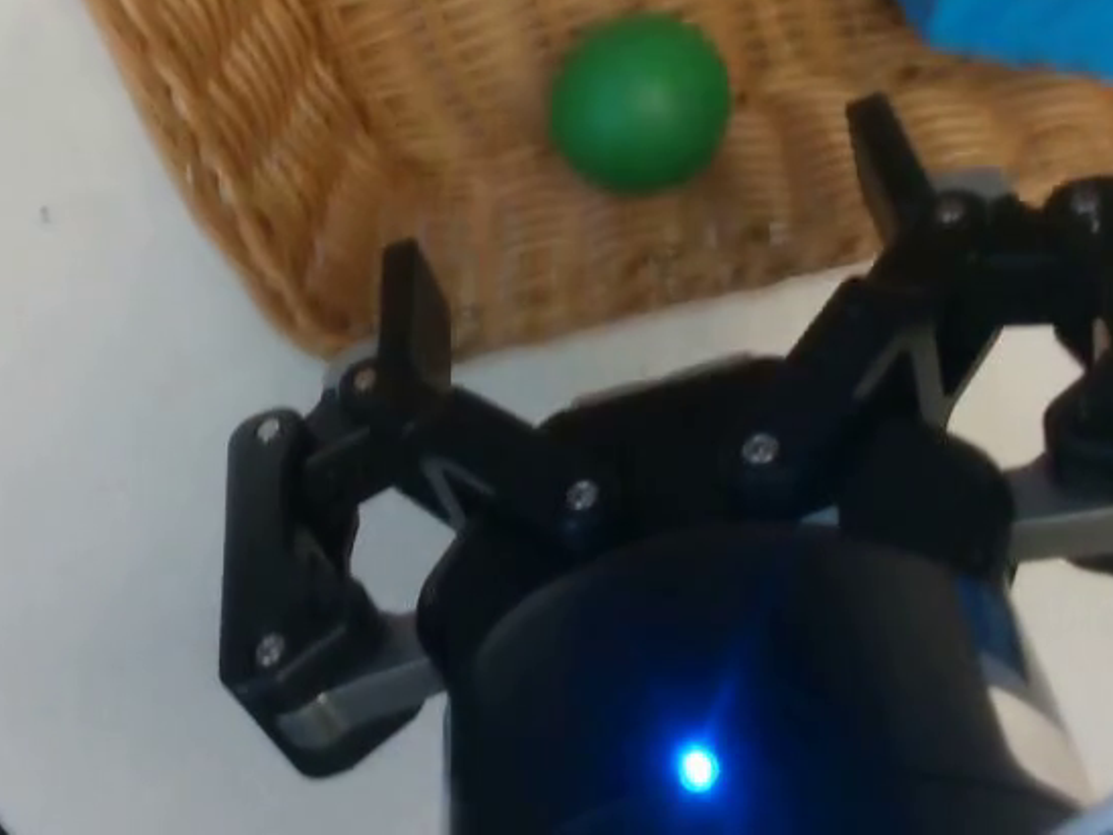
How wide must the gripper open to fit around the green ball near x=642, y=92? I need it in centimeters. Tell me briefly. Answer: The estimated width of the green ball near x=642, y=92 is 4.4cm.
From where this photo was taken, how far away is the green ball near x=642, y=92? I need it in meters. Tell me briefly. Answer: Along the camera's viewing axis, the green ball near x=642, y=92 is 0.297m out.
